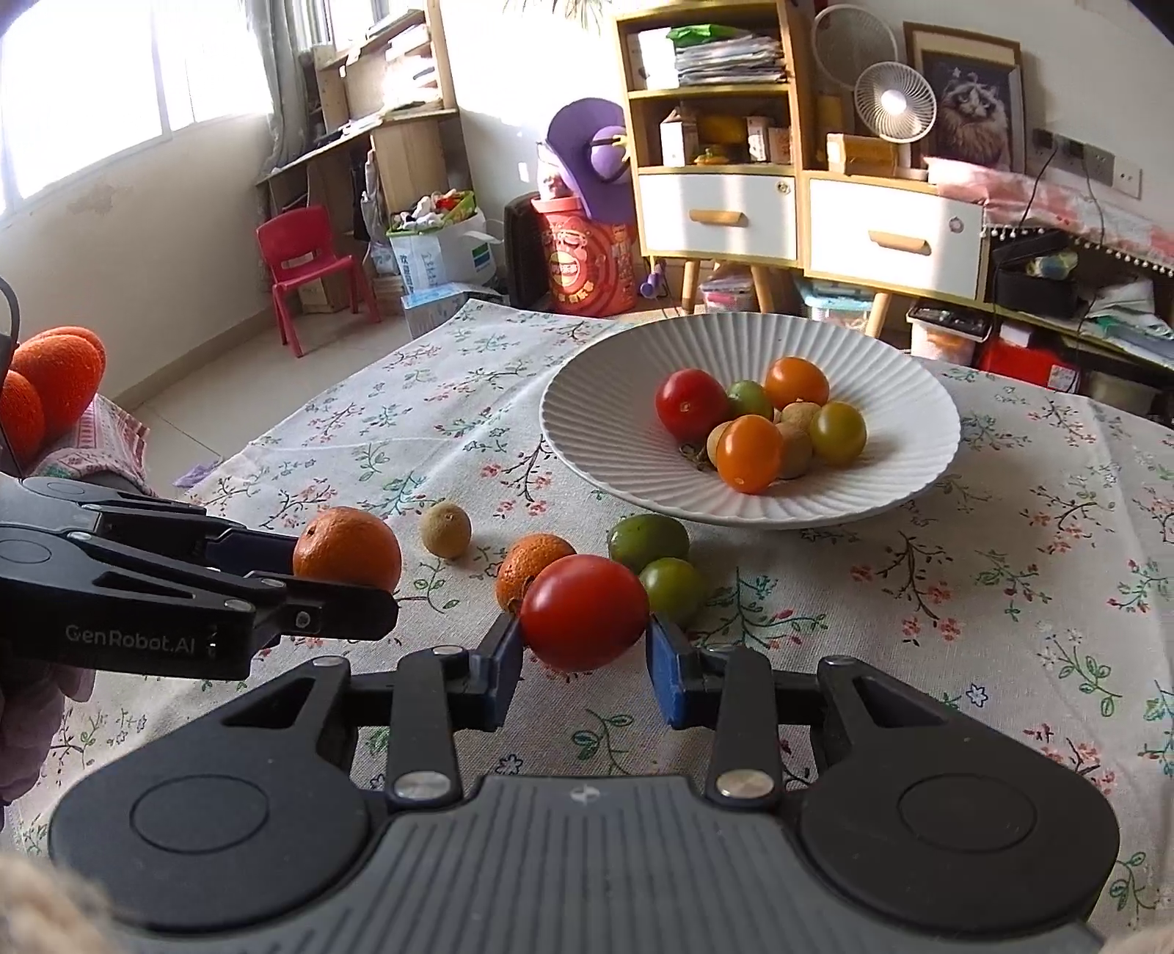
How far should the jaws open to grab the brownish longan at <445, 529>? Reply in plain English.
From the image, the width of the brownish longan at <445, 529> is estimated at 1 inch.
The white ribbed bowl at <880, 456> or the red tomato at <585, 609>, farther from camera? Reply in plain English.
Measured from the camera, the farther of the white ribbed bowl at <880, 456> and the red tomato at <585, 609> is the white ribbed bowl.
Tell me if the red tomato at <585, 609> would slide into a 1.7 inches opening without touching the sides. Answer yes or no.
Yes
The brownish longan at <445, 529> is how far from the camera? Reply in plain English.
The brownish longan at <445, 529> is at a depth of 9 inches.
